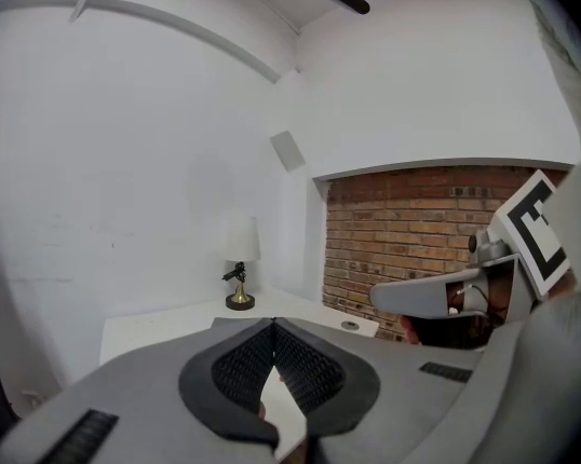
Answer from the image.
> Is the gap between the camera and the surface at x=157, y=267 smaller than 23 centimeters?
No.
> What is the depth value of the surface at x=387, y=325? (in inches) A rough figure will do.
Estimated at 31 inches.
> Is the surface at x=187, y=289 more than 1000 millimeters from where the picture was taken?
No.
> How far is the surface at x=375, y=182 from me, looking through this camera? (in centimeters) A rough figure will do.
Approximately 89 centimeters.
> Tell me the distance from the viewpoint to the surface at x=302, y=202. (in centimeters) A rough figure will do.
Close to 96 centimeters.
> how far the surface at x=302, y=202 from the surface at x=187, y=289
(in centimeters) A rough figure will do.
It's about 75 centimeters.
